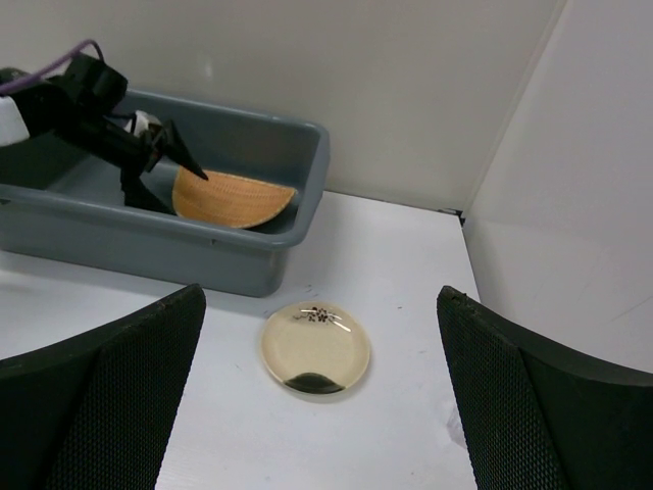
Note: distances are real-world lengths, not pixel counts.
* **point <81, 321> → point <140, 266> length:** 10.3 centimeters
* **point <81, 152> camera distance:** 77.8 centimeters
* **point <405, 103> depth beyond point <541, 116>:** 11.3 centimeters
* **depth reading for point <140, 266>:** 58.2 centimeters
